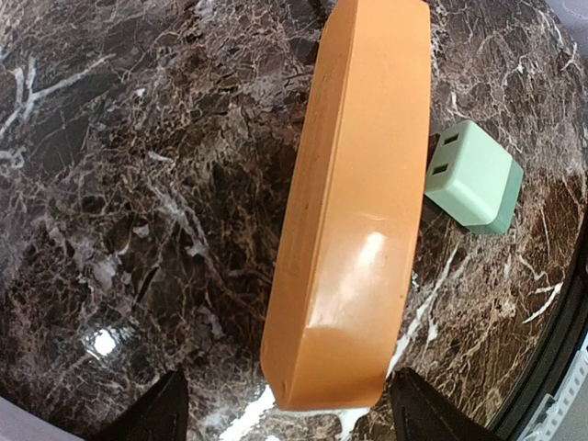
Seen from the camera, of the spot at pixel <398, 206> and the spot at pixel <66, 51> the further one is the spot at pixel <66, 51>.
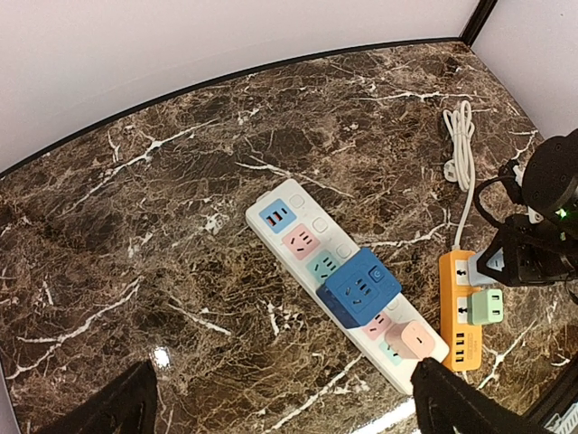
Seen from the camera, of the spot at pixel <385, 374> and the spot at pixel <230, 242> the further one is the spot at pixel <230, 242>.
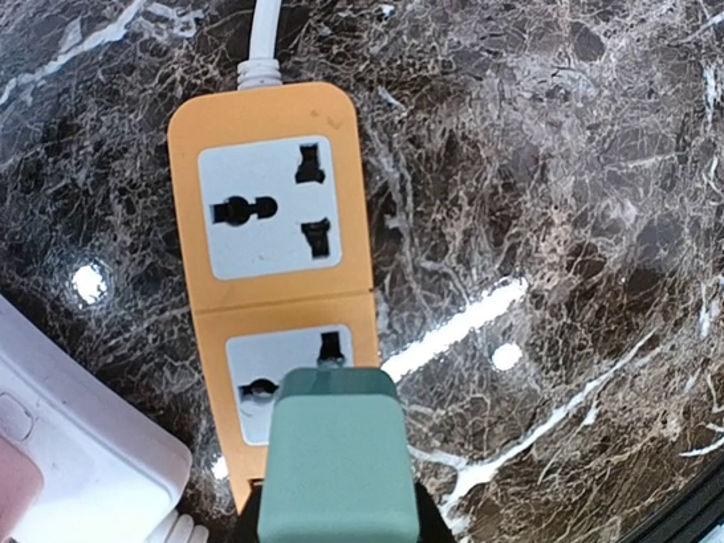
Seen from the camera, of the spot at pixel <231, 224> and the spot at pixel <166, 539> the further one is the spot at pixel <166, 539>.
